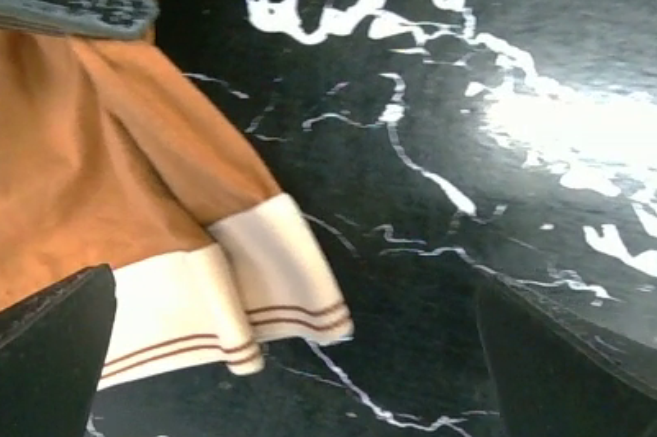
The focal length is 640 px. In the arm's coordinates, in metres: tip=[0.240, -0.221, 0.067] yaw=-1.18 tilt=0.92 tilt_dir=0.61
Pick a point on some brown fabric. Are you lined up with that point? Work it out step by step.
Brown fabric: pixel (67, 154)
Spot straight below the gripper: (298, 289)
Error right in the picture ≈ -0.082 m
Error up in the picture ≈ 0.036 m
Picture right, in the arm's axes = (cos(yaw), sin(yaw)) = (cos(-1.18), sin(-1.18)) = (0.381, -0.925)
Picture up, in the arm's axes = (-sin(yaw), cos(yaw)) = (0.925, 0.381)
Move = error right × picture right + error up × picture up = -0.082 × (0.381, -0.925) + 0.036 × (0.925, 0.381) = (0.002, 0.090) m
Goal = tip + move = (0.240, -0.221) + (0.002, 0.090) = (0.242, -0.131) m
Length of the move = √(0.002² + 0.090²) = 0.090 m
Lined up (within 0.02 m)? 0.090 ≥ 0.02, so no
